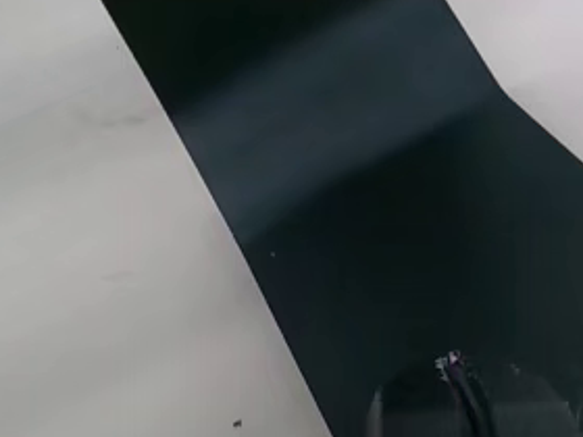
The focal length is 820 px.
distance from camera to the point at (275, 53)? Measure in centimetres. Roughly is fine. ~14 cm
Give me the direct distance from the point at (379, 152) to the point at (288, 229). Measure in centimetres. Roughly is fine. ~2 cm
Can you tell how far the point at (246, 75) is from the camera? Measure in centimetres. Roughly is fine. ~14 cm
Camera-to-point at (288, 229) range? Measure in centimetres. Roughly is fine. ~13 cm
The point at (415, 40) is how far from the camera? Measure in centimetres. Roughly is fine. ~15 cm
